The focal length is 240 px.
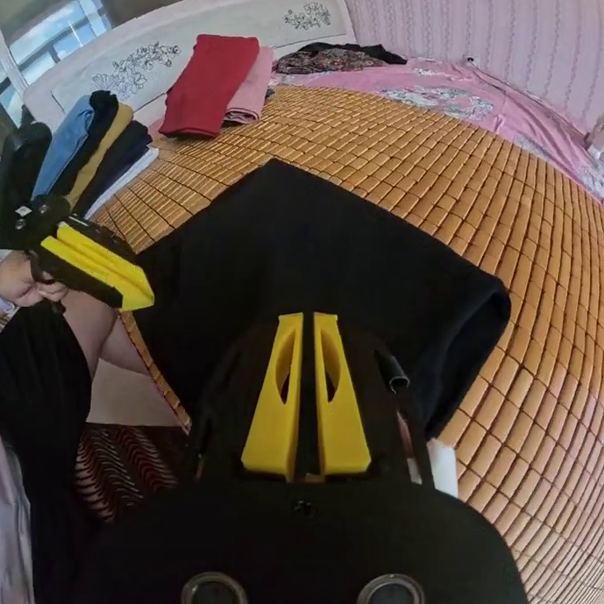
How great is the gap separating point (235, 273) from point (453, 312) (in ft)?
0.773

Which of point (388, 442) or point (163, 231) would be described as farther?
point (163, 231)

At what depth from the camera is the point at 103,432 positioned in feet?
0.986

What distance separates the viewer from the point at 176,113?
472mm

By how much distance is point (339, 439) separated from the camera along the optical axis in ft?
0.201

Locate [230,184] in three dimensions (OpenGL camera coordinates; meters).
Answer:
(-0.125, 0.205, -0.391)

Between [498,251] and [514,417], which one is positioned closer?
[514,417]

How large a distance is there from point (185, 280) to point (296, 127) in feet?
1.368

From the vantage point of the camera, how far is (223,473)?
0.052 m

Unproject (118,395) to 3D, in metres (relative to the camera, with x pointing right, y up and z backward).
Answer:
(-0.787, -0.388, -0.829)

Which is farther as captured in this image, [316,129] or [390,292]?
[316,129]

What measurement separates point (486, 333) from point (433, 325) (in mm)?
60

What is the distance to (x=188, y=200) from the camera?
15.51 inches

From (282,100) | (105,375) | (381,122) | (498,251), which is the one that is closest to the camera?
(498,251)

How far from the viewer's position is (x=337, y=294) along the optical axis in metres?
0.244

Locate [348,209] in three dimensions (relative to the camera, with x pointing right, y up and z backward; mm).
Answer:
(59, 119, -299)

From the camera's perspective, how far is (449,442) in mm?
172

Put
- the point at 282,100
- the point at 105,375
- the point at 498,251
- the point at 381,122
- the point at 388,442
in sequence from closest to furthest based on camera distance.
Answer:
the point at 388,442, the point at 498,251, the point at 381,122, the point at 282,100, the point at 105,375

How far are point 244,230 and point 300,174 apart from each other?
0.417 ft

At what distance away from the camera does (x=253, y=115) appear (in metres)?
0.494

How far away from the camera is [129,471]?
0.875 ft

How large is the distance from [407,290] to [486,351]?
0.098 m

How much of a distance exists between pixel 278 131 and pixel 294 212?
308 mm
